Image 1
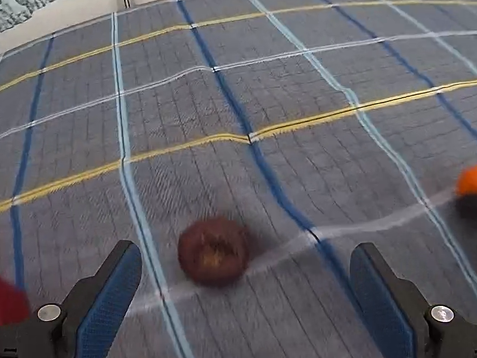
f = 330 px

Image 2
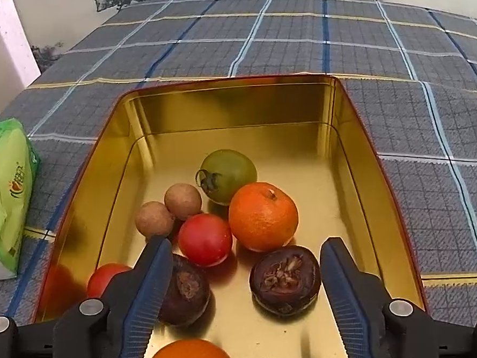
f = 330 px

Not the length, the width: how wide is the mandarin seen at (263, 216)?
0.041 m

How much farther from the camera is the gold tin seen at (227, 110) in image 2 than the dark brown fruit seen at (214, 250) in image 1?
0.093 m

